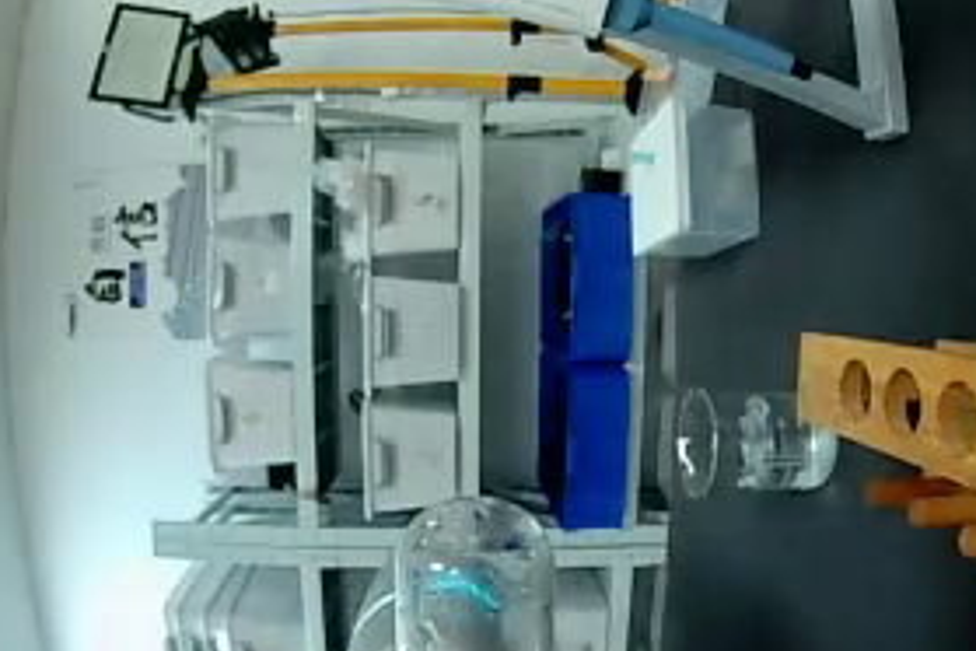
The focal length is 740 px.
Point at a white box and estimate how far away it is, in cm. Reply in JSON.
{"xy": [414, 320], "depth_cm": 174.6}
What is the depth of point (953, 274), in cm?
27.8
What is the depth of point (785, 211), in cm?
45.2
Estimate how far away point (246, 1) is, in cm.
215.4
